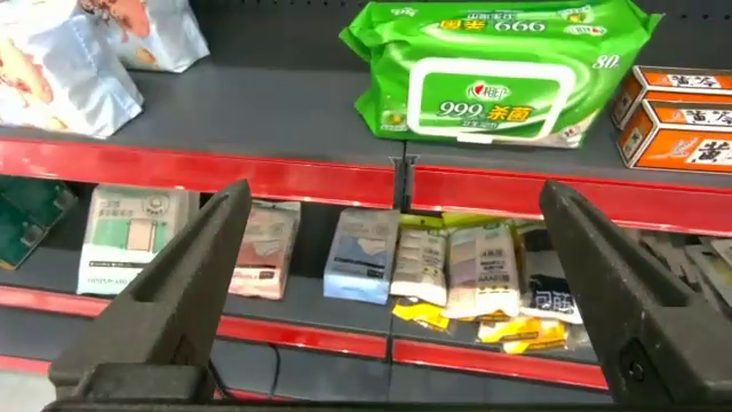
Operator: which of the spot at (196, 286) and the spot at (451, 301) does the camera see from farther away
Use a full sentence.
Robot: Of the spot at (196, 286) and the spot at (451, 301), the more distant from the viewpoint is the spot at (451, 301).
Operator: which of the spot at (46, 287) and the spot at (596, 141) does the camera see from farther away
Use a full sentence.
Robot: Of the spot at (46, 287) and the spot at (596, 141), the more distant from the viewpoint is the spot at (46, 287).
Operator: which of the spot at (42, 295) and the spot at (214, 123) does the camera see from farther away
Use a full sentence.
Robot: Of the spot at (42, 295) and the spot at (214, 123), the more distant from the viewpoint is the spot at (42, 295).
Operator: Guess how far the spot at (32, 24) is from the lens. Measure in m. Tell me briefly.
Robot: The spot at (32, 24) is at a depth of 0.299 m.
